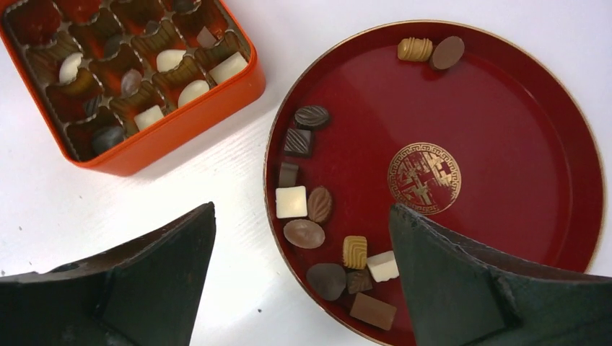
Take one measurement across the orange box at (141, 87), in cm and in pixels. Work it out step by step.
True size ≈ 20.2 cm
Opposite edges: (27, 87), (264, 87)
Size in the image = 264 - 27 = 237 px
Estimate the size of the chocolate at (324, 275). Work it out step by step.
True size ≈ 3.3 cm
Opposite edges: (314, 265), (341, 292)
Size in the image = sqrt((341 - 314)^2 + (292 - 265)^2) = 38 px
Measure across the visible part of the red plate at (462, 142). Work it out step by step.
True size ≈ 29.7 cm
Opposite edges: (276, 237), (577, 106)
Size in the image = sqrt((577 - 276)^2 + (237 - 106)^2) = 328 px
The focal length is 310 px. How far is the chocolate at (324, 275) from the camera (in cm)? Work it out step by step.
Depth = focal length * true size / size in the image = 310 * 3.3 / 38 = 26.9 cm
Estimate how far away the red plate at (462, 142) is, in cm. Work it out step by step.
Depth = focal length * true size / size in the image = 310 * 29.7 / 328 = 28.1 cm
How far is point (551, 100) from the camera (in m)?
0.293
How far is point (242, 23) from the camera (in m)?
0.331
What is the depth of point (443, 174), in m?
0.298
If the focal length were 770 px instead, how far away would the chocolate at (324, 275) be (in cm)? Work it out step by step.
Depth = focal length * true size / size in the image = 770 * 3.3 / 38 = 66.9 cm
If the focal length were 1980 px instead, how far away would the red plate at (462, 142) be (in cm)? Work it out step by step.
Depth = focal length * true size / size in the image = 1980 * 29.7 / 328 = 179.3 cm
